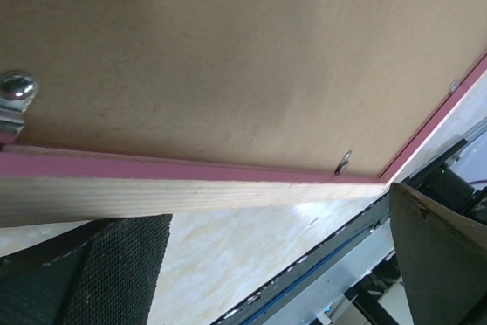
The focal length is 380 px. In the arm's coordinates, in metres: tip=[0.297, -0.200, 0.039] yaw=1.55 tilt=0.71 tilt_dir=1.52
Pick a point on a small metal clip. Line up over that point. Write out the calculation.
Small metal clip: at (14, 89)
Going straight down, the gripper lands at: (237, 152)
Gap right in the picture ≈ -0.055 m
Gap up in the picture ≈ 0.071 m
Picture right, in the arm's axes = (cos(yaw), sin(yaw)) = (cos(1.55), sin(1.55)) = (0.021, 1.000)
Picture up, in the arm's axes = (-sin(yaw), cos(yaw)) = (-1.000, 0.021)
Move = gap right × picture right + gap up × picture up = -0.055 × (0.021, 1.000) + 0.071 × (-1.000, 0.021) = (-0.072, -0.054) m
Goal = tip + move = (0.297, -0.200) + (-0.072, -0.054) = (0.225, -0.254) m
Distance to move = √((-0.072)² + (-0.054)²) = 0.090 m
Lined up before the move (within 0.02 m)? 0.090 ≥ 0.02, so no
